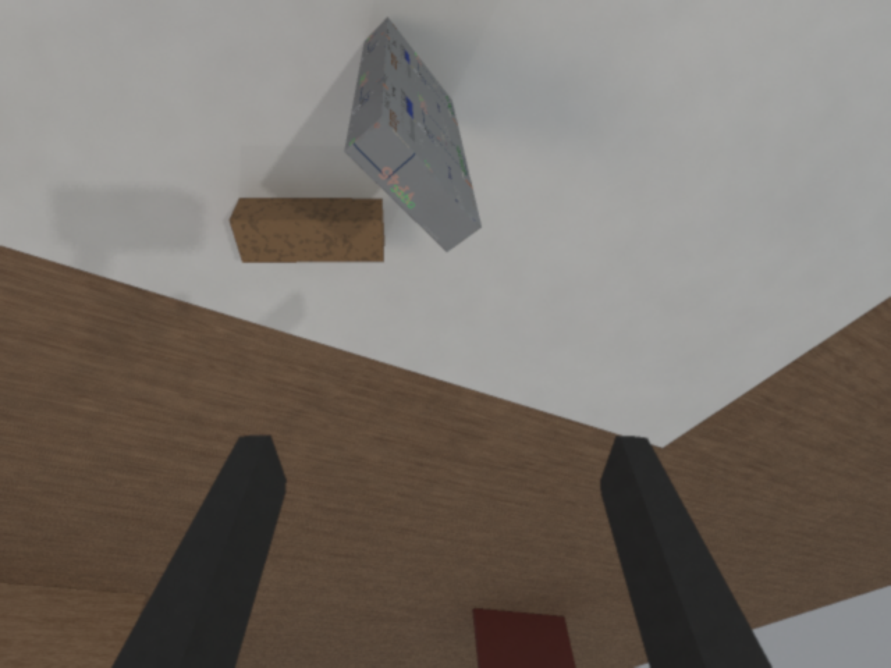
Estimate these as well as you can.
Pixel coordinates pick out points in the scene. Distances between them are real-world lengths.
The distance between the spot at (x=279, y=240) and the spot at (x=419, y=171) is 15 cm.
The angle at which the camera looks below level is 45 deg.
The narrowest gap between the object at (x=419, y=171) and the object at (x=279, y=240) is 5 cm.
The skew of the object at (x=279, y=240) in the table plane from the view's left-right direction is 2 deg.
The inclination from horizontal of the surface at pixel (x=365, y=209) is 90 deg.
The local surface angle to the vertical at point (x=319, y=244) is 90 deg.
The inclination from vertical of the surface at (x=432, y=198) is 90 deg.
